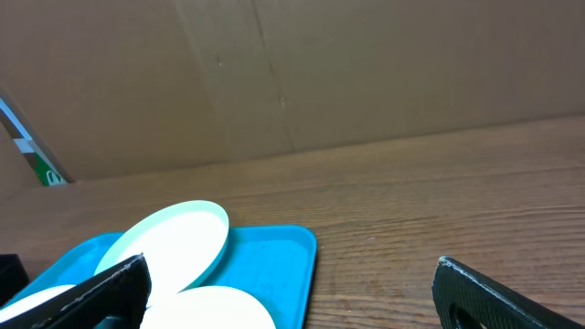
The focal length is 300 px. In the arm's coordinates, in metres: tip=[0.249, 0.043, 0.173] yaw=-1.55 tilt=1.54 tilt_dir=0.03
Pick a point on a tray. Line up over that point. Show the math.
Tray: at (267, 263)
Spot straight below the gripper: below the picture
Offset right in the picture: about -0.075 m
Offset up in the picture: about 0.203 m
Picture right, in the arm's axes = (cos(yaw), sin(yaw)) = (cos(-1.55), sin(-1.55)) = (0.021, -1.000)
Picture up, in the arm's axes = (-sin(yaw), cos(yaw)) = (1.000, 0.021)
Move = offset right * picture right + offset up * picture up = -0.075 * (0.021, -1.000) + 0.203 * (1.000, 0.021) = (0.201, 0.079) m
New position = tip + move = (0.249, 0.043) + (0.201, 0.079) = (0.450, 0.122) m
Distance to move = sqrt(0.201^2 + 0.079^2) = 0.216 m
Already lined up (within 0.02 m)? 0.216 >= 0.02, so no
